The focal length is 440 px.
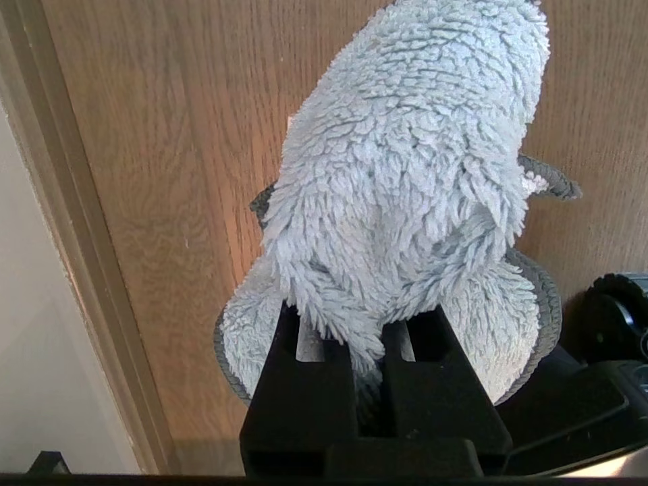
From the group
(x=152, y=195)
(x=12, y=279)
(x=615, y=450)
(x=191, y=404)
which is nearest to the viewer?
(x=615, y=450)

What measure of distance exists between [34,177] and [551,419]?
1.593 feet

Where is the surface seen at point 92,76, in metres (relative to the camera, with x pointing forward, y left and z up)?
(0.414, 0.221, 0.158)

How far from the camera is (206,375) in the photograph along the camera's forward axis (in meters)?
0.60

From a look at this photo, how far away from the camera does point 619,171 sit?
1.550ft

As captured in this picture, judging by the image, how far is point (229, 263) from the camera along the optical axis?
520mm

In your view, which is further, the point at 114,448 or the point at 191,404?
the point at 191,404

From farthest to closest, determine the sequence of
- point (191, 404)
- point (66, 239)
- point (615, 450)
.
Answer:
point (191, 404) → point (66, 239) → point (615, 450)

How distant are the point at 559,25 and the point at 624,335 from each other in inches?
11.90

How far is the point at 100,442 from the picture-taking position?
0.51 meters

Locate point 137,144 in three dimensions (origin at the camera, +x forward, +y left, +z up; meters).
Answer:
(0.447, 0.192, 0.100)

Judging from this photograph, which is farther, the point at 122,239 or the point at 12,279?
the point at 122,239

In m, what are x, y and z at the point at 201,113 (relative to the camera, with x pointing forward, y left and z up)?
(0.436, 0.122, 0.128)

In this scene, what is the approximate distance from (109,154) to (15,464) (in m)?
0.30

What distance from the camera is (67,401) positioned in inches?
17.61

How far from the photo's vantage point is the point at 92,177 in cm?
46.1

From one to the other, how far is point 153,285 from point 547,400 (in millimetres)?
432

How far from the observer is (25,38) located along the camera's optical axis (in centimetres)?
36.6

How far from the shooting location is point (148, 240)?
19.69 inches

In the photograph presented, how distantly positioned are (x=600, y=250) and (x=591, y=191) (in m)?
0.08

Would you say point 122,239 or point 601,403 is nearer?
point 601,403

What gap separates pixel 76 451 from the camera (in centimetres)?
46.1

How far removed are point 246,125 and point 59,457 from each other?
38.3cm
